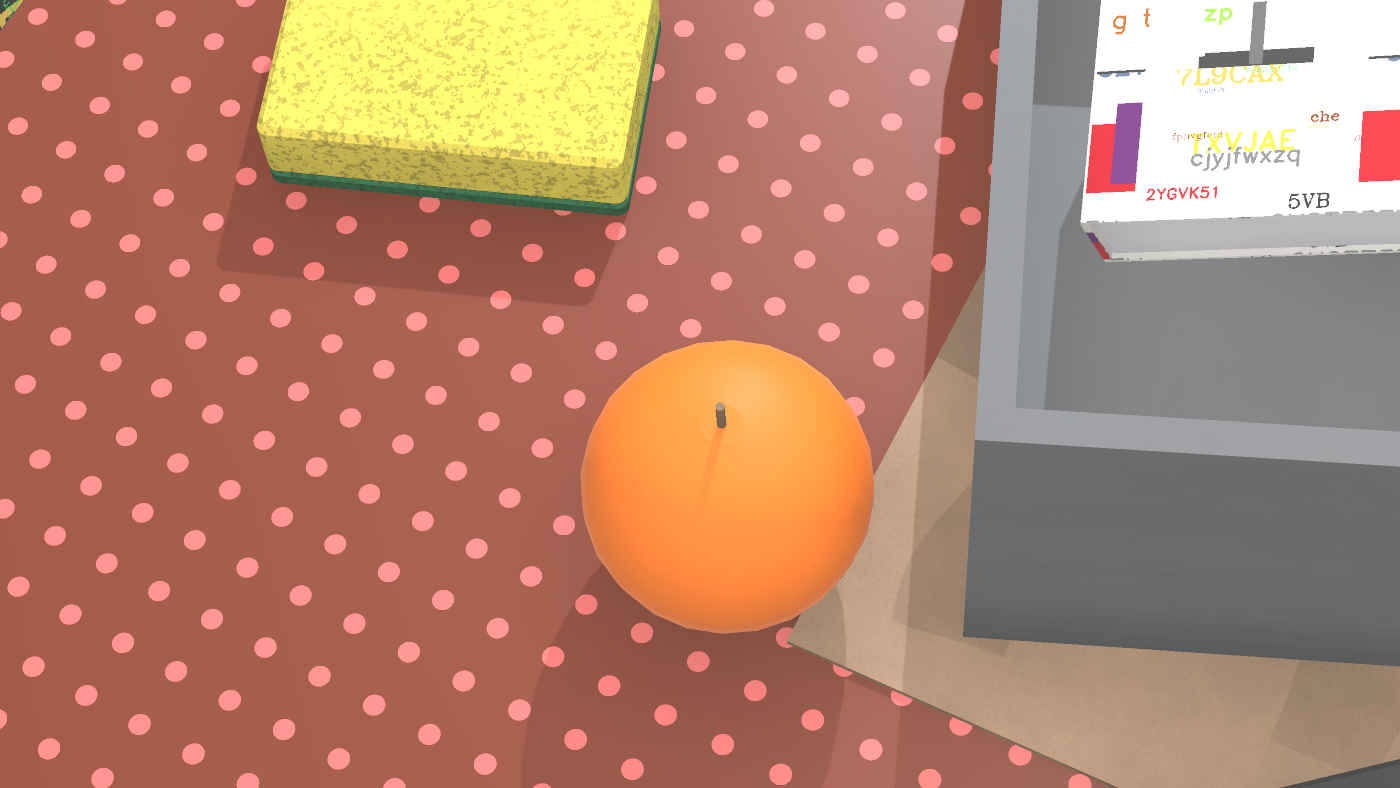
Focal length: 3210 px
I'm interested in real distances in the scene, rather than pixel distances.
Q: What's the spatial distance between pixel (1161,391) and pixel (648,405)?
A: 6.3 in.
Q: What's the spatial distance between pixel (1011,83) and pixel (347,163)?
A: 8.8 in.
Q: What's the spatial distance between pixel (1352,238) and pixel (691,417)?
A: 6.9 in.
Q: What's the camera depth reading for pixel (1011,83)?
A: 32.5 in.
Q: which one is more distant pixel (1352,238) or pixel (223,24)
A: Pixel (223,24).
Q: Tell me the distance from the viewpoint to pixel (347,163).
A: 37.3 in.
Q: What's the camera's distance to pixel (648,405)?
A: 33.3 in.
